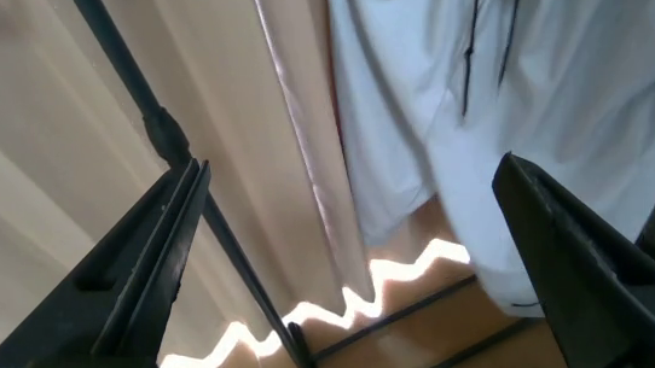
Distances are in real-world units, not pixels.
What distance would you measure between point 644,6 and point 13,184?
90.7 centimetres

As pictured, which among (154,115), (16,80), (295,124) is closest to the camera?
(154,115)

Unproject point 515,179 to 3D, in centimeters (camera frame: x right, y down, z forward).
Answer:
(7.7, -0.2, 16.3)

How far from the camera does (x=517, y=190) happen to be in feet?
0.528

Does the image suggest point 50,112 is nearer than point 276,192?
Yes

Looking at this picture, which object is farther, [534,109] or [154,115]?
[534,109]

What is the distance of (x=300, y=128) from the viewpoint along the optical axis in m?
0.695

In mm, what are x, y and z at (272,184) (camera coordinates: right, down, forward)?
(-110, 0, 777)

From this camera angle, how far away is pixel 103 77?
54.0cm

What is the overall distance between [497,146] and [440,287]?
599 mm

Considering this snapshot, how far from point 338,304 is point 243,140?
2.237 feet

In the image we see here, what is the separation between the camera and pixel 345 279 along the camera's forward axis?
1.082m

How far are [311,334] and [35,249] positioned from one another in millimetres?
740

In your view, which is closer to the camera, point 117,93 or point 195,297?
point 117,93

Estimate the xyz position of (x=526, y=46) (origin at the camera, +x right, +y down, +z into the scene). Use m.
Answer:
(0.287, -0.200, 0.573)

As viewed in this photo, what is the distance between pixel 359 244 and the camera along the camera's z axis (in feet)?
3.148

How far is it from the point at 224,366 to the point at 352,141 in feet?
2.710

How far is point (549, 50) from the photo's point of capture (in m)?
0.563

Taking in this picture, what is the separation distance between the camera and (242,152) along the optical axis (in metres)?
0.697

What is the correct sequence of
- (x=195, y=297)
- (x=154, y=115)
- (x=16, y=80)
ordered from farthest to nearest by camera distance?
(x=195, y=297) > (x=16, y=80) > (x=154, y=115)

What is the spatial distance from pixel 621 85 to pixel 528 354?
29.56 inches

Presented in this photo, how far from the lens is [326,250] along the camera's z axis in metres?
0.983

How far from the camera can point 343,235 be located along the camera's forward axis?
932mm
